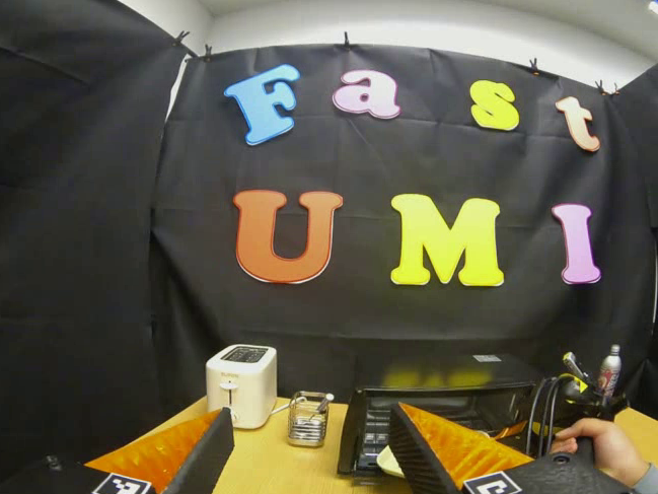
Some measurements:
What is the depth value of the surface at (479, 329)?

0.870 metres.

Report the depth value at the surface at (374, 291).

0.920 metres.

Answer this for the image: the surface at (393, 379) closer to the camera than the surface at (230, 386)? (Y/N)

Y.

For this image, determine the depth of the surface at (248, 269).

0.933 metres.

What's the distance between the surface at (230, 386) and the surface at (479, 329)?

0.721 metres.

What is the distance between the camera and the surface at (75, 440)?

0.517 metres.

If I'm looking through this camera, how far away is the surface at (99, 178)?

0.724 metres.

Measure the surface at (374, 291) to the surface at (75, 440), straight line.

1.021 metres.

